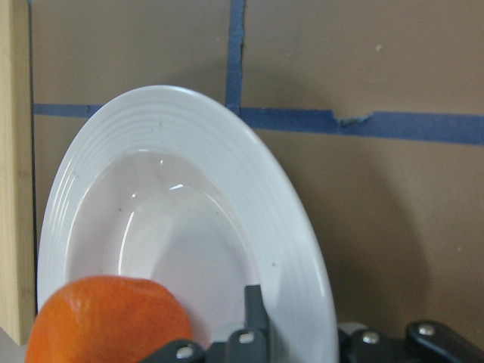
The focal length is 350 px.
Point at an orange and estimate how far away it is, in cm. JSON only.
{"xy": [113, 319], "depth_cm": 15.4}
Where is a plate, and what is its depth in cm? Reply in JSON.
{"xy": [170, 194], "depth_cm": 18.7}
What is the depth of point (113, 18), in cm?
23.3
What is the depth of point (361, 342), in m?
0.108
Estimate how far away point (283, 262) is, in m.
0.125
